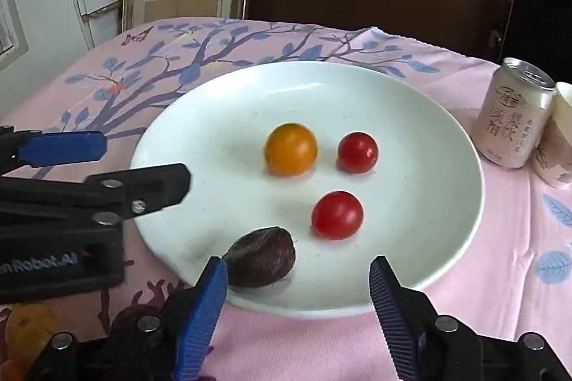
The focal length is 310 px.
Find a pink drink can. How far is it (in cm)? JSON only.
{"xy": [514, 112], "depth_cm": 21.0}
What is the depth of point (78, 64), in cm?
41.2
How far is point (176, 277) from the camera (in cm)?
18.0
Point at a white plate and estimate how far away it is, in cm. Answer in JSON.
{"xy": [425, 122], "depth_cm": 25.1}
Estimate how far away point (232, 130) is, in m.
0.27
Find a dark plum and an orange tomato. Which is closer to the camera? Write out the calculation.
Dark plum: at (262, 257), depth: about 14.6 cm
Orange tomato: at (291, 149), depth: about 21.3 cm
Compare the depths: 14.6 < 21.3
Answer: dark plum
